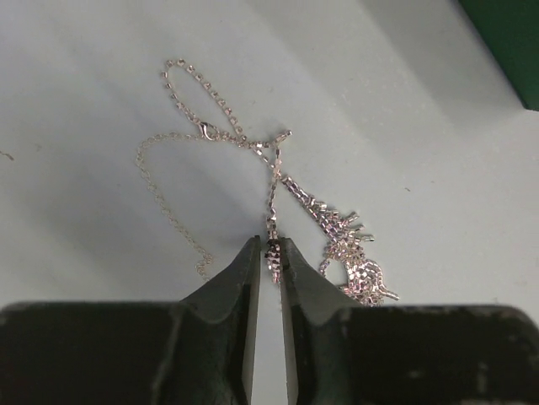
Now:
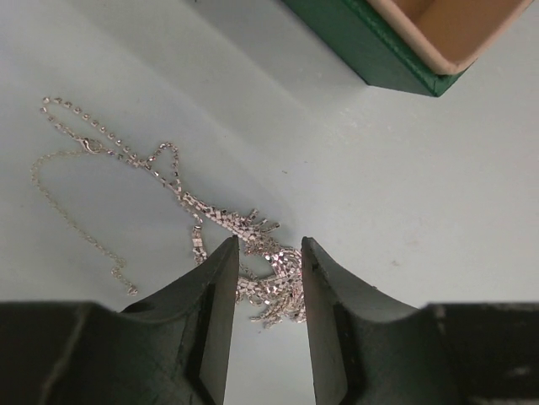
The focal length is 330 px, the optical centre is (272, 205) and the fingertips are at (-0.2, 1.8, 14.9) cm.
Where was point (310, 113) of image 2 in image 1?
[452, 130]
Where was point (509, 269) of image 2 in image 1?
out of view
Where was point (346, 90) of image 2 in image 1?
[499, 111]
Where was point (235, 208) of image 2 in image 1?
[336, 207]
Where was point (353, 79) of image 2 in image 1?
[511, 100]
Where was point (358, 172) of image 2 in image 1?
[485, 200]
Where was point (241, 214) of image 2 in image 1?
[340, 214]
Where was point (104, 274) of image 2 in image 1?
[188, 269]
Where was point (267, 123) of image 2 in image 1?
[401, 131]
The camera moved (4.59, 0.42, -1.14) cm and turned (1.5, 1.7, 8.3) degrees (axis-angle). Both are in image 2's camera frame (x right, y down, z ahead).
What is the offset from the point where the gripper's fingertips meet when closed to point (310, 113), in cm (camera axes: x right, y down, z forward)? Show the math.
In image 1: (452, 130)
Lens distortion: small
Without the rotation = (452, 130) rotated by (-1.5, -1.7, -8.3) degrees = (427, 116)
Shift in x = 427 - 310 = 117 px
Pixels from centre = 427 - 272 = 155 px
Depth = (focal length * move right - pixels from centre * move ahead) / shift = (330 * 4.59 - 155 * (-1.14)) / 117 = (1514.7 - (-176.7)) / 117 = 1691.4 / 117 = 14.5 cm
Right of the camera = (x - centre x) * depth / focal length = (310 - 272) * 14.5 / 330 = 1.7 cm
Down from the camera = (y - centre y) * depth / focal length = (113 - 205) * 14.5 / 330 = -4.0 cm
Offset = (right, down, depth) - fingertips = (1.7, -4.0, 14.5) - (-0.2, 1.8, 14.9) = (1.9, -5.8, -0.4) cm
If I closed now, would that point be between the fingertips? no
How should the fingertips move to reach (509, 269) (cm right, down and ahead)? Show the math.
In image 1: out of view, so can't triangulate
Depth: about 17.5 cm
Right of the camera: about 12.8 cm
Down from the camera: about 3.5 cm
Offset = (right, down, depth) - fingertips = (12.8, 3.5, 17.5) - (-0.2, 1.8, 14.9) = (13.0, 1.7, 2.6) cm
If I closed now, would that point be between the fingertips? no
